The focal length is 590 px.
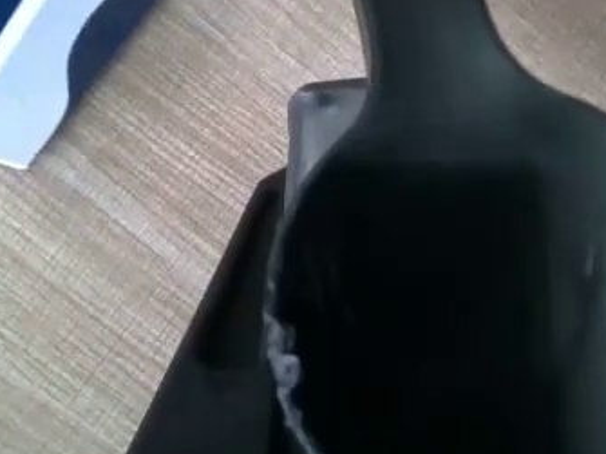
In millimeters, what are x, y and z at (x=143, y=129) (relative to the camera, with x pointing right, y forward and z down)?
(-50, 190, -31)

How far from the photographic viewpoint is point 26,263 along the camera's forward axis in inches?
7.51

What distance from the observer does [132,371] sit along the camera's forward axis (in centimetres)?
19.2

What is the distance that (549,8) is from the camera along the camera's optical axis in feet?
0.62

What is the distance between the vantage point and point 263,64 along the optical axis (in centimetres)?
18.9

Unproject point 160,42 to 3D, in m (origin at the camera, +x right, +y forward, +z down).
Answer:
(-0.045, 0.189, -0.059)

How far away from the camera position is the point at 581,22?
0.622 ft

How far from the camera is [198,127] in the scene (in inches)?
7.47

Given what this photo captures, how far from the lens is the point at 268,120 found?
0.620 ft

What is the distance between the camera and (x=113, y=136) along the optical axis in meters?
0.19

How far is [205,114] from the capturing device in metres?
0.19

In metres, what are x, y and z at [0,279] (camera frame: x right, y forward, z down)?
(-0.094, 0.191, 0.016)
